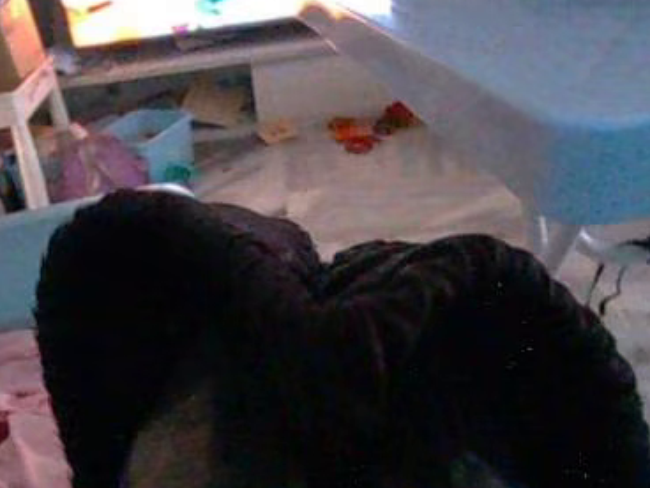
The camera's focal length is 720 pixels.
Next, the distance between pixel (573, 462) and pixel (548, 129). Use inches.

10.4 inches.

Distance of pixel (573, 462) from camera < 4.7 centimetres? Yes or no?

No.

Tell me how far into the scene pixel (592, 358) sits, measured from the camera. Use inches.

3.2 inches.

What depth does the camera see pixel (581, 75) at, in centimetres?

38.7 centimetres.

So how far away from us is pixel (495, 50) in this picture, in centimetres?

44.9 centimetres.

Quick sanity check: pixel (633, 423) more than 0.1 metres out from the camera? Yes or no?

No.

